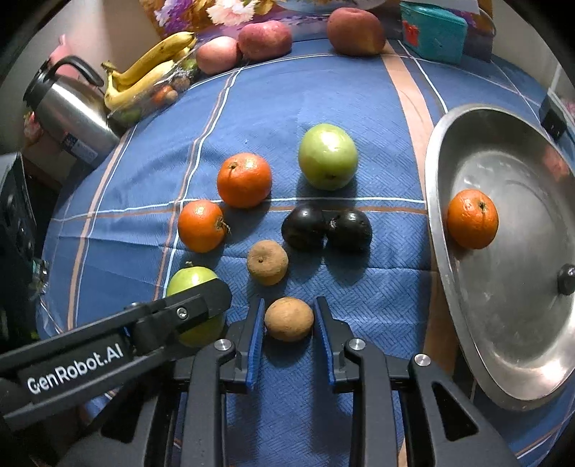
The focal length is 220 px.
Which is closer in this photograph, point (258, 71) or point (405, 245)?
point (405, 245)

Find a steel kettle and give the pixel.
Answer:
[72,111]

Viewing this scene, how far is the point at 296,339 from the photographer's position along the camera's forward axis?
110 mm

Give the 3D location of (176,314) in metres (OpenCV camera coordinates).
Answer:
(-0.048, 0.030, 0.085)

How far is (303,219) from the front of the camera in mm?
121

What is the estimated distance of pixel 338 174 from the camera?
0.394ft

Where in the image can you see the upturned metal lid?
(503, 341)

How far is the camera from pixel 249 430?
4.31 inches

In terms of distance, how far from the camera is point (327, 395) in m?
0.107

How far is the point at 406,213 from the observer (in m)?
0.124

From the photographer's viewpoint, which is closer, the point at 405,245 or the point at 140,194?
the point at 405,245

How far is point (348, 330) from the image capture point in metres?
0.088

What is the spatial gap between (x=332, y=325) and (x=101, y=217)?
31.9cm

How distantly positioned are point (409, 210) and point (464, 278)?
57 mm

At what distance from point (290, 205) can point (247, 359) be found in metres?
0.105

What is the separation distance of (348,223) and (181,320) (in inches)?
3.73

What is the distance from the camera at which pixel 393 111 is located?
0.145m

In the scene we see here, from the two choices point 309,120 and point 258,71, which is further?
point 258,71

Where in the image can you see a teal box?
[433,30]

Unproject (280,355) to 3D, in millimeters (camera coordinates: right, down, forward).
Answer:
(-3, 65, 122)
